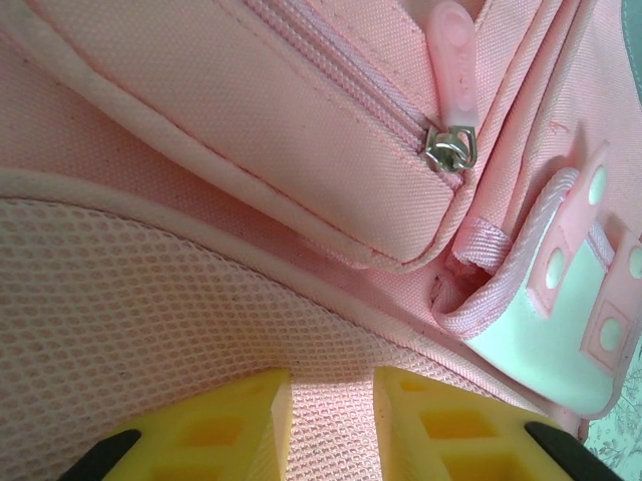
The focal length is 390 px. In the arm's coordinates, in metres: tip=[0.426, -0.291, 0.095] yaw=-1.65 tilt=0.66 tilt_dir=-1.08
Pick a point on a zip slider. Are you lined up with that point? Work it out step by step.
Zip slider: pixel (451, 25)
Where the gripper would land if it went straight down: (331, 383)
Error right in the picture ≈ 0.031 m
Error up in the picture ≈ 0.086 m
Picture right, in the arm's axes = (cos(yaw), sin(yaw)) = (cos(-1.65), sin(-1.65)) = (-0.079, -0.997)
Picture up, in the arm's axes = (-sin(yaw), cos(yaw)) = (0.997, -0.079)
Move = error right × picture right + error up × picture up = 0.031 × (-0.079, -0.997) + 0.086 × (0.997, -0.079) = (0.083, -0.038) m
New position = tip + move = (0.426, -0.291) + (0.083, -0.038) = (0.509, -0.329) m
Distance to move = √(0.083² + (-0.038)²) = 0.091 m
Lined up (within 0.02 m)? 0.091 ≥ 0.02, so no
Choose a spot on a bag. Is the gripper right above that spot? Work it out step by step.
Bag: pixel (248, 185)
Where the gripper would land if it went straight down: (331, 383)
Error right in the picture ≈ -0.019 m
Error up in the picture ≈ 0.048 m
Picture right, in the arm's axes = (cos(yaw), sin(yaw)) = (cos(-1.65), sin(-1.65)) = (-0.079, -0.997)
Picture up, in the arm's axes = (-sin(yaw), cos(yaw)) = (0.997, -0.079)
Move = error right × picture right + error up × picture up = -0.019 × (-0.079, -0.997) + 0.048 × (0.997, -0.079) = (0.049, 0.015) m
New position = tip + move = (0.426, -0.291) + (0.049, 0.015) = (0.475, -0.276) m
Distance to move = √(0.049² + 0.015²) = 0.051 m
Lined up (within 0.02 m)? 0.051 ≥ 0.02, so no
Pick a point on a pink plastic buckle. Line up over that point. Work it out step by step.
Pink plastic buckle: pixel (574, 219)
Where the gripper would land if it went straight down: (331, 383)
Error right in the picture ≈ 0.089 m
Error up in the picture ≈ 0.035 m
Picture right, in the arm's axes = (cos(yaw), sin(yaw)) = (cos(-1.65), sin(-1.65)) = (-0.079, -0.997)
Picture up, in the arm's axes = (-sin(yaw), cos(yaw)) = (0.997, -0.079)
Move = error right × picture right + error up × picture up = 0.089 × (-0.079, -0.997) + 0.035 × (0.997, -0.079) = (0.028, -0.091) m
New position = tip + move = (0.426, -0.291) + (0.028, -0.091) = (0.454, -0.382) m
Distance to move = √(0.028² + (-0.091)²) = 0.095 m
Lined up already (within 0.02 m)? 0.095 ≥ 0.02, so no
